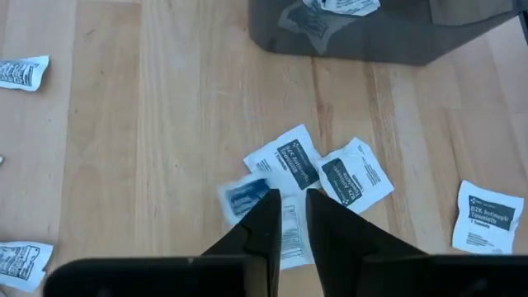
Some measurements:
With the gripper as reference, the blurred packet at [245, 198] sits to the left.
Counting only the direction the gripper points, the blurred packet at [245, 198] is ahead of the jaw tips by 7cm.
